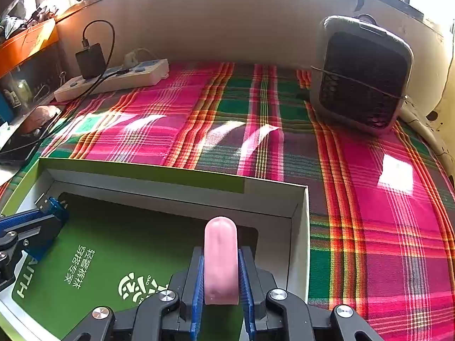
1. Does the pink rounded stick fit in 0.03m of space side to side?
Yes.
